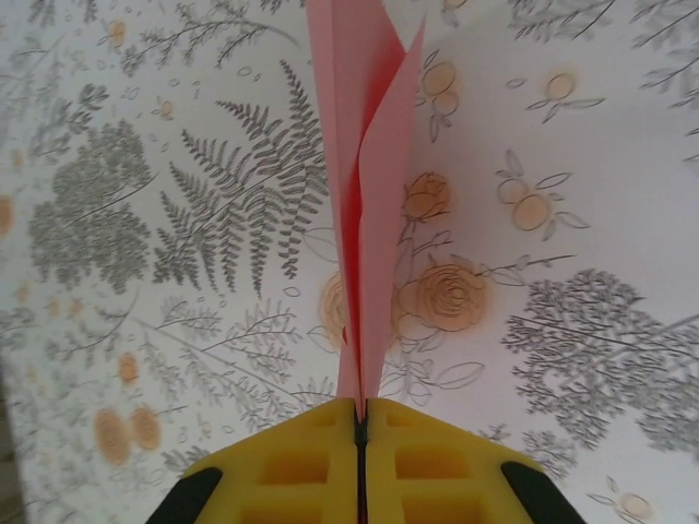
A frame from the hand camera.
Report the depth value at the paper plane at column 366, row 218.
about 9.1cm

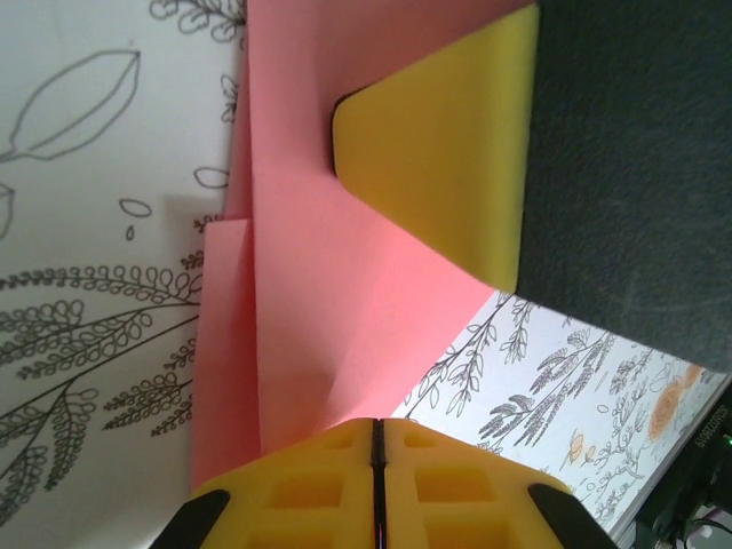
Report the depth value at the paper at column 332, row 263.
about 9.1cm

